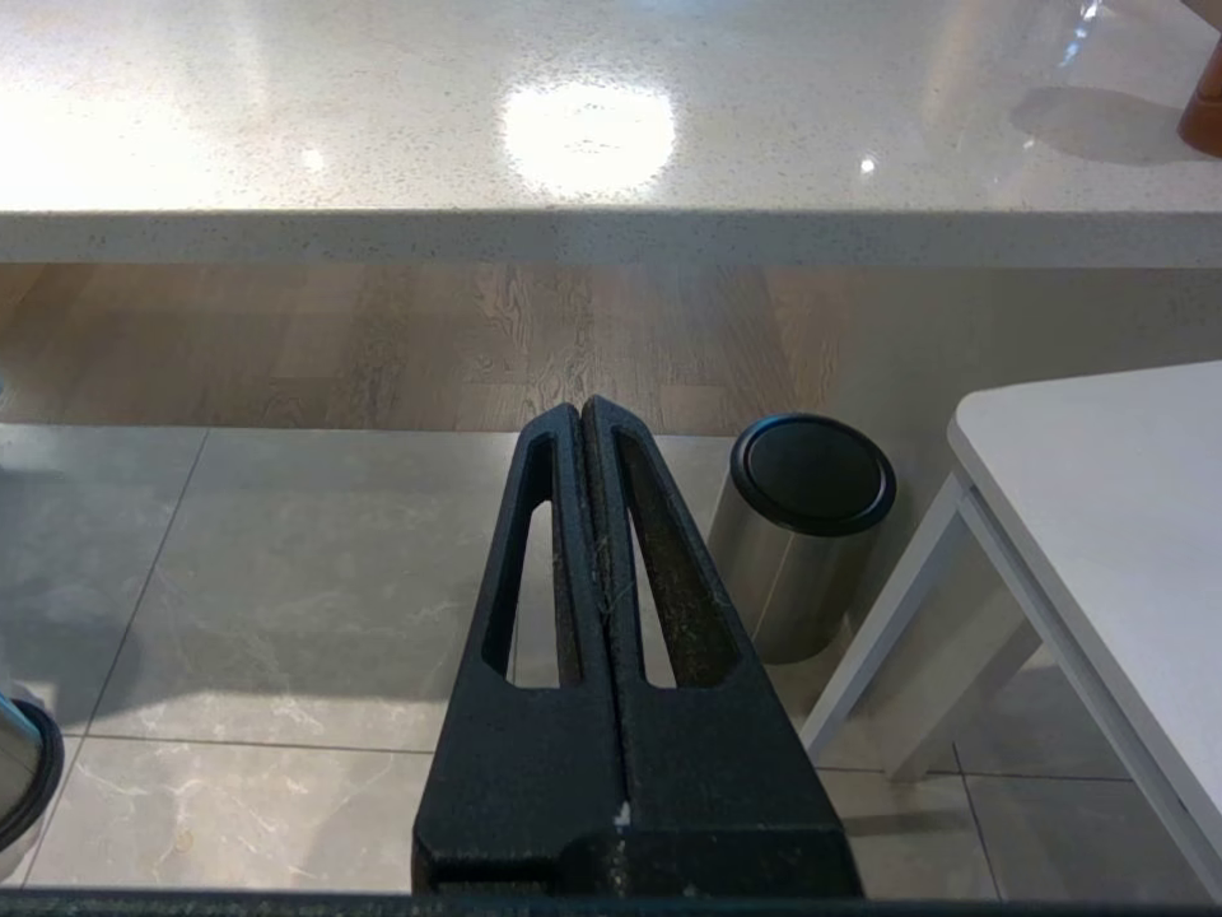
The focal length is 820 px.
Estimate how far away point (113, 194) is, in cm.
50.4
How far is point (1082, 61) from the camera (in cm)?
58.1
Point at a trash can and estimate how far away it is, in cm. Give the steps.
Pixel: (810, 488)
Edge pixels: (718, 507), (864, 567)
Size in the image = √((864 − 718)² + (567 − 507)²) = 158 px
Physical size ≈ 19.5 cm
Depth = focal length × physical size ÷ size in the image = 820 × 19.5 ÷ 158 = 101.2 cm
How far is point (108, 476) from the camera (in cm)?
142.8
